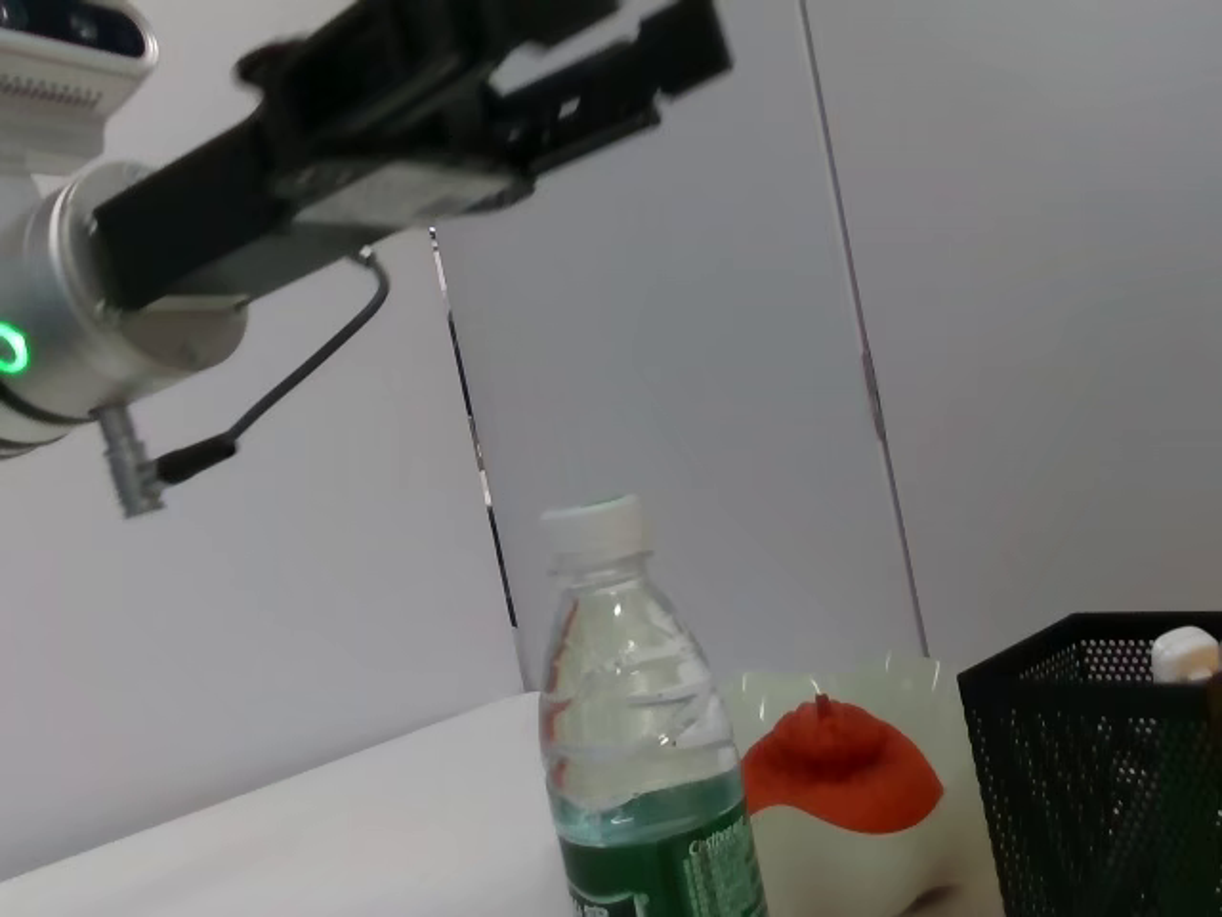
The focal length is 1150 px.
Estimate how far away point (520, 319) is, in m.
0.858
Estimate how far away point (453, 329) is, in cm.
92.8
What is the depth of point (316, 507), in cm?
85.5
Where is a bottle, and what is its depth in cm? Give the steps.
Pixel: (634, 725)
Endpoints: (541, 735), (720, 701)
Apparent size = √((720 − 541)² + (735 − 701)²) = 182 px
Real size ≈ 5.4 cm
Distance = focal length × real size ÷ apparent size = 1150 × 5.4 ÷ 182 = 34.1 cm
